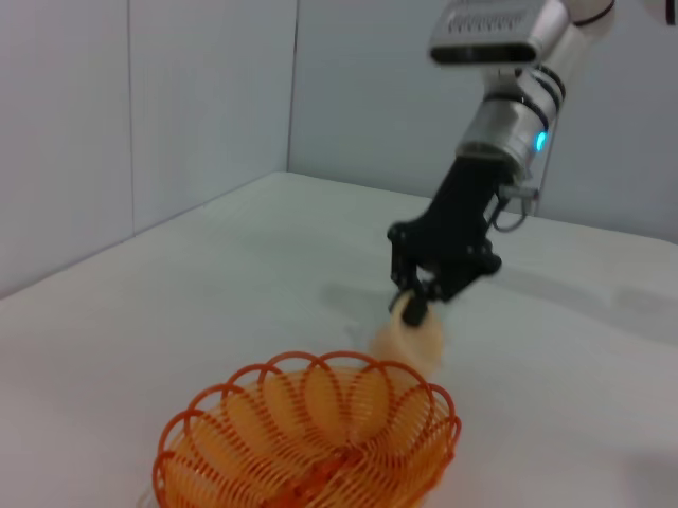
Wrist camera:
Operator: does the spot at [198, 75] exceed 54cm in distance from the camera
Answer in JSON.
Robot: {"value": true}
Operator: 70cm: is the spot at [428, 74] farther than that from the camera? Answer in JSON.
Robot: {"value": true}
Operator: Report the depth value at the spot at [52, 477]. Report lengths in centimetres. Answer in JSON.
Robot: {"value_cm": 39.5}
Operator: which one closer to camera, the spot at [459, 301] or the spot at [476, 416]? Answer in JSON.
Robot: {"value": "spot at [476, 416]"}
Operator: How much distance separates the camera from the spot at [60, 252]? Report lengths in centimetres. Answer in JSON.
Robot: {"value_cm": 61.9}
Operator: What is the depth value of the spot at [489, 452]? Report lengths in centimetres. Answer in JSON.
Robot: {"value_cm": 45.1}
